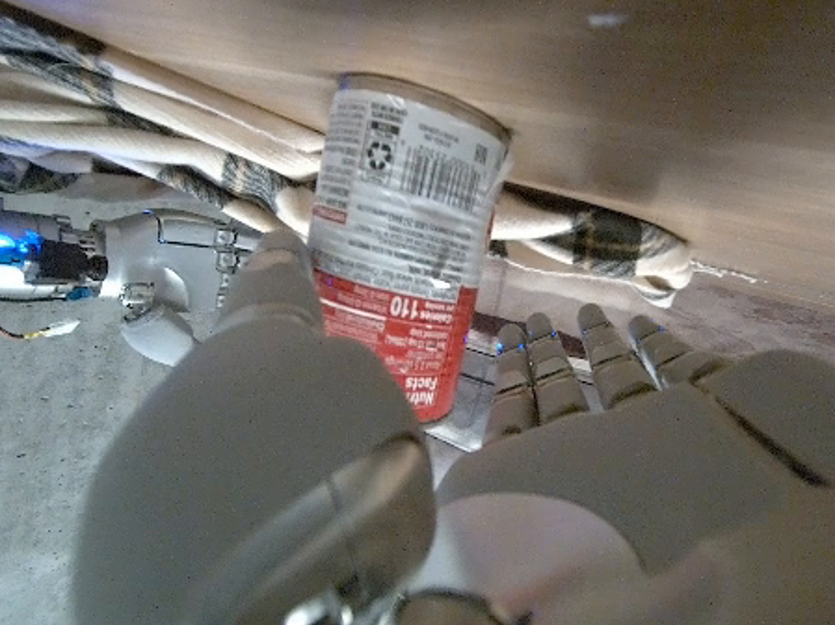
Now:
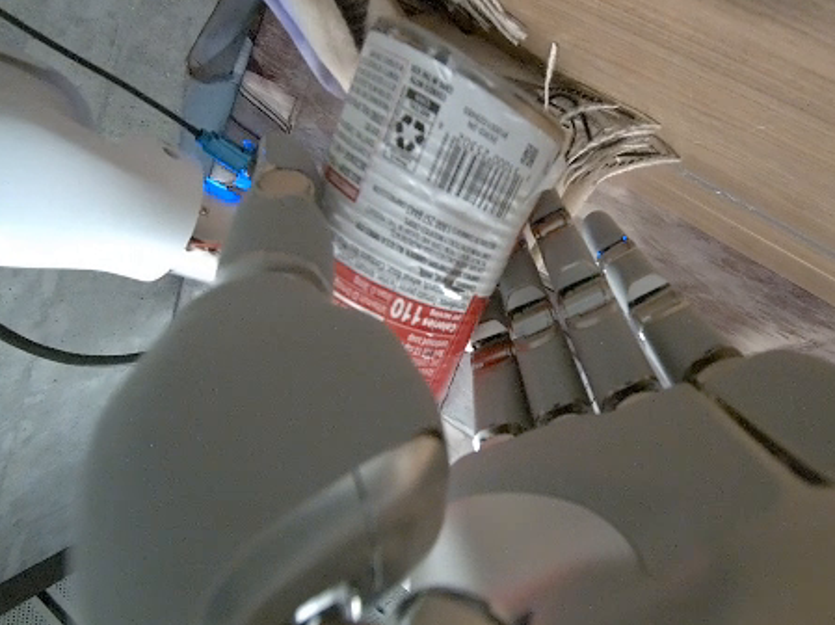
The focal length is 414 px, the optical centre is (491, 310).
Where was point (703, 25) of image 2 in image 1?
[659, 206]
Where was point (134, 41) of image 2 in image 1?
hidden
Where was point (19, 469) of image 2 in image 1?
out of view
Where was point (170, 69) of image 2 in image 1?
hidden
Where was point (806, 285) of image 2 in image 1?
out of view
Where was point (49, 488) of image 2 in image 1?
out of view
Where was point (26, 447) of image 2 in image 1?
out of view
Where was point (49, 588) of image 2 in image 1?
out of view
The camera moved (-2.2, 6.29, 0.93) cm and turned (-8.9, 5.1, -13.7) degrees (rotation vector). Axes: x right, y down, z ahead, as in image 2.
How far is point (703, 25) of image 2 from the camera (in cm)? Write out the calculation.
In image 1: (659, 206)
Lens distortion: small, but non-square pixels can throw off triangulation
Depth by eye ≈ 19.3 cm
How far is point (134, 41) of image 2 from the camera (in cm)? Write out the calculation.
In image 1: hidden, so can't triangulate
Depth by eye ≈ 76.0 cm
